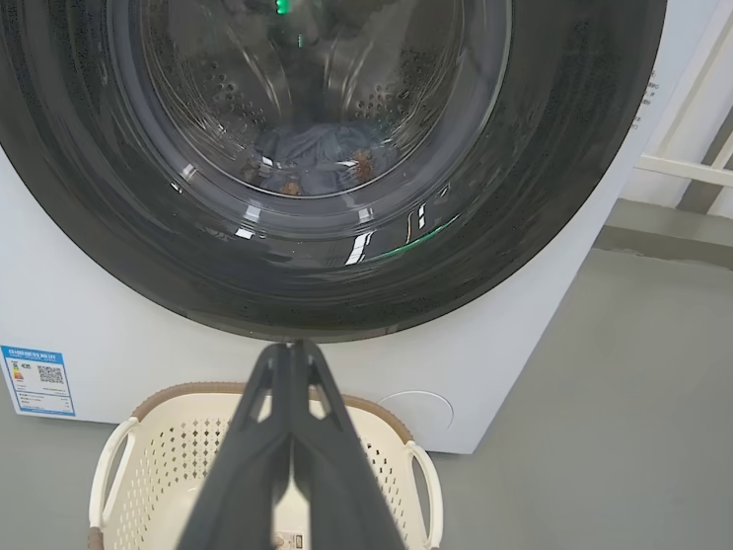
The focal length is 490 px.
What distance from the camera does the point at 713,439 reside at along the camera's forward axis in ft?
2.626

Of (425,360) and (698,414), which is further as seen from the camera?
(698,414)

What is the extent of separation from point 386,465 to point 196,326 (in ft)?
0.791

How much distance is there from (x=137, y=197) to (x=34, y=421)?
356 millimetres

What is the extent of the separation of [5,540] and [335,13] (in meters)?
0.563

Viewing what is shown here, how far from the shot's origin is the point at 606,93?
0.349 m

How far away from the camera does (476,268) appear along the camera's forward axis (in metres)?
0.419

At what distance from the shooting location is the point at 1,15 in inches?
10.65

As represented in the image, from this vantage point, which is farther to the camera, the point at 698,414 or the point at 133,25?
the point at 698,414

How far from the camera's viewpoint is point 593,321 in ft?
3.316

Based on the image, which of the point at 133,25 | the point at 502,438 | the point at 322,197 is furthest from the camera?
the point at 502,438

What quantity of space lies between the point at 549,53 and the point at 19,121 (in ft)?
1.243

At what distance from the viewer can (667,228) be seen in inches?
53.78

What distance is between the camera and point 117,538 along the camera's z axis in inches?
15.28

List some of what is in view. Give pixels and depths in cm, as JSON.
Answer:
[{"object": "drum", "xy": [315, 145], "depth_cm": 41.6}]

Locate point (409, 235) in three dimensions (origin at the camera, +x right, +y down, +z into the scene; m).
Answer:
(0.036, -0.034, 0.422)

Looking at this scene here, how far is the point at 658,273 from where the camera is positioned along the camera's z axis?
1270mm

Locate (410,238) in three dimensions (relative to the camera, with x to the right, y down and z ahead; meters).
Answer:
(0.037, -0.031, 0.421)
